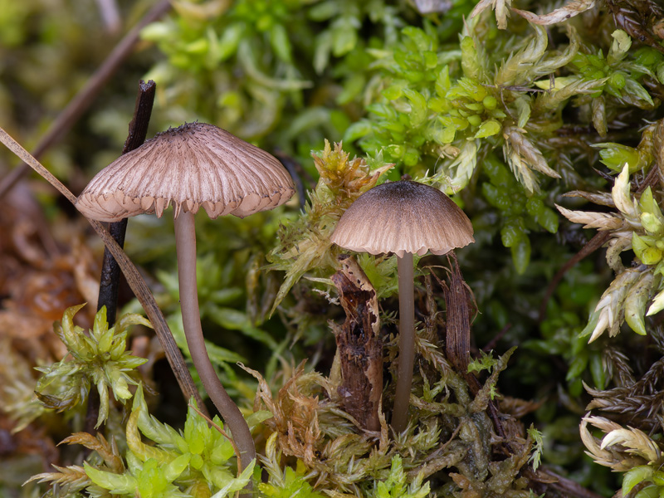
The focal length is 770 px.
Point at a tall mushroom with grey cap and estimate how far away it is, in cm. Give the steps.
Position in the image: (188, 190)
Endpoints: (176, 128), (243, 466)
Size in the image = sqrt((243 - 176)**2 + (466 - 128)**2) = 345 px
True size ~ 4.3 cm
Depth = focal length * true size / size in the image = 770 * 4.3 / 345 = 9.6 cm
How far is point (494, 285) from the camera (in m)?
0.136
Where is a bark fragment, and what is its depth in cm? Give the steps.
Position in the image: (358, 344)
Endpoints: (350, 256), (368, 429)
Size in the image = sqrt((368 - 350)**2 + (429 - 256)**2) = 174 px
True size ~ 2.3 cm
Depth = focal length * true size / size in the image = 770 * 2.3 / 174 = 10.2 cm
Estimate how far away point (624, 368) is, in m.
0.116
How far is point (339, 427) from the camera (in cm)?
10.8
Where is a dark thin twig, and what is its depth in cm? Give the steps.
Position in the image: (119, 234)
Endpoints: (86, 431), (144, 82)
Size in the image = sqrt((144 - 86)**2 + (431 - 82)**2) = 354 px
True size ~ 5.1 cm
Depth = focal length * true size / size in the image = 770 * 5.1 / 354 = 11.1 cm
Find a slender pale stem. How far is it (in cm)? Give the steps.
Position in the image: (197, 338)
Endpoints: (175, 218), (242, 467)
Size in the image = sqrt((242 - 175)**2 + (467 - 218)**2) = 258 px
True size ~ 3.5 cm
Depth = focal length * true size / size in the image = 770 * 3.5 / 258 = 10.4 cm
